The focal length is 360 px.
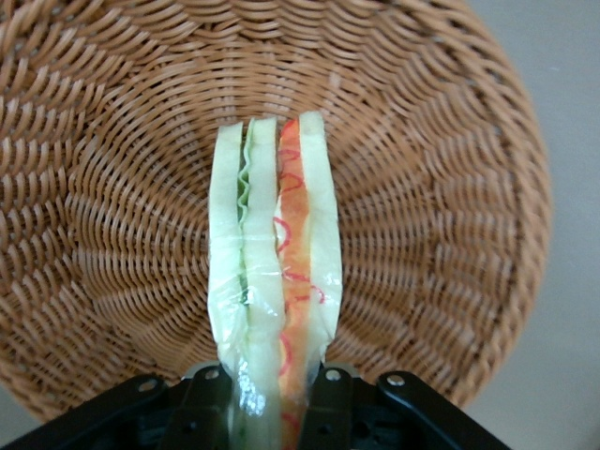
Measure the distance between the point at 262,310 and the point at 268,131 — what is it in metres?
0.073

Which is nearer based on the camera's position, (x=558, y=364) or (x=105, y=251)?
(x=105, y=251)

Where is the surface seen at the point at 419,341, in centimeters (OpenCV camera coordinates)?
(7.2, 6.9, 22.3)

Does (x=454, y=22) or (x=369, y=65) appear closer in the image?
(x=454, y=22)

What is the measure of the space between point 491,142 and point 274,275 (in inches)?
4.62

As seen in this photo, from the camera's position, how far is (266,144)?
0.476ft

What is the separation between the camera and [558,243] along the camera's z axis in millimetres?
229

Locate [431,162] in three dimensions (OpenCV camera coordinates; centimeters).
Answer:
(7.0, -3.7, 19.8)

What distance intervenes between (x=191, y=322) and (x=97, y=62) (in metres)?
0.151

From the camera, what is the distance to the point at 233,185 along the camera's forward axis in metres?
0.137

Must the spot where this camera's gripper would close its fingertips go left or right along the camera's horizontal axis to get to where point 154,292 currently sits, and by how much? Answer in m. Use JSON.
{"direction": "left", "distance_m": 0.078}

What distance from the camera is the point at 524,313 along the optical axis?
18.3cm

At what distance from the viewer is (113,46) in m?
0.168

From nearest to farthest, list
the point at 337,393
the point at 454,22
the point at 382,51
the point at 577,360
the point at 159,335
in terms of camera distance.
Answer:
the point at 337,393 < the point at 454,22 < the point at 382,51 < the point at 159,335 < the point at 577,360

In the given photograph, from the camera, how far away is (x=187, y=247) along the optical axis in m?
0.215

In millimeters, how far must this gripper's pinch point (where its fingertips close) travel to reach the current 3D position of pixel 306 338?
49

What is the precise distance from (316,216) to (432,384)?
0.464 ft

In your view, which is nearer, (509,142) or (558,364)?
(509,142)

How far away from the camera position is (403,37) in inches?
6.07

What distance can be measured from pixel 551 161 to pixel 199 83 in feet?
0.674

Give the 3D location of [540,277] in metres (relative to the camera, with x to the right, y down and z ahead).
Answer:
(0.116, 0.023, 0.176)

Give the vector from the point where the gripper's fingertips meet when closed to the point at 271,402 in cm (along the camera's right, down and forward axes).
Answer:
(0.2, 0.1, -5.1)

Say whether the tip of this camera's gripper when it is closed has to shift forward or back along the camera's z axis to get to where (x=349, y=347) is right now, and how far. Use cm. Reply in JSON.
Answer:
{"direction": "forward", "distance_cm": 7.4}

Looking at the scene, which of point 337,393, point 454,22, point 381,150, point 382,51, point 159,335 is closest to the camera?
point 337,393

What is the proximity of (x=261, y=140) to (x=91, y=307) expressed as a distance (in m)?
0.166

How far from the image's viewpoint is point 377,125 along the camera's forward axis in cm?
19.6

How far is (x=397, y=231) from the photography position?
213 millimetres
